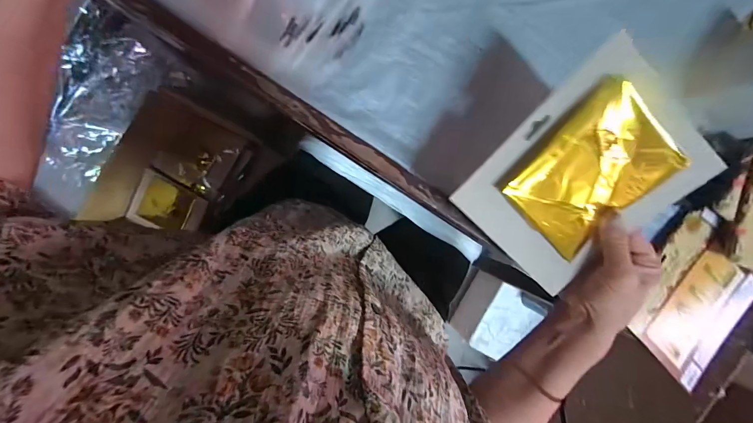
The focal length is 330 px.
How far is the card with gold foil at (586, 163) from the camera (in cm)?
30.4
